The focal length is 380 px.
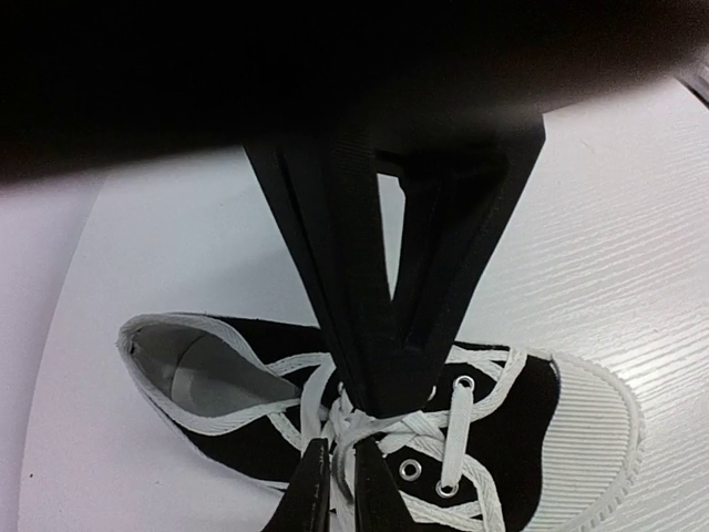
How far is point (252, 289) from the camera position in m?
0.262

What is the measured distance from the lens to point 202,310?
268 millimetres

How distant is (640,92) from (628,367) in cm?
24.7

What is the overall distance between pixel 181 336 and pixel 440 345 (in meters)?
0.153

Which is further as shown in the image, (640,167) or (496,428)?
(640,167)

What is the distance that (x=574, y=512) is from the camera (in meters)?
0.100

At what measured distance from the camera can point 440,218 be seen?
92 millimetres

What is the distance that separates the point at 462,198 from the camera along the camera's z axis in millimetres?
89

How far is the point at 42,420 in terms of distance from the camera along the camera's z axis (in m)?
0.270

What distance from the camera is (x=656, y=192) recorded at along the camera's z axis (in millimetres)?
190

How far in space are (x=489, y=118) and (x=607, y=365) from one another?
157 millimetres

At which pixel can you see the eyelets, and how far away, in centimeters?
(411, 470), 12.8 centimeters

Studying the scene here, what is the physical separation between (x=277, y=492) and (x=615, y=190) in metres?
0.279

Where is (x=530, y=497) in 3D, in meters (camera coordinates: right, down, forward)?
(0.069, 0.088, 0.109)

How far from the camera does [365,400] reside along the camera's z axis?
78mm

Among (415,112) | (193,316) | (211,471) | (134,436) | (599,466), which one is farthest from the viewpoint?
(134,436)

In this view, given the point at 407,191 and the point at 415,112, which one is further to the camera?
the point at 407,191

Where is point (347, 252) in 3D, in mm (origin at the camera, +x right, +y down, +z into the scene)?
(1, -1, 67)
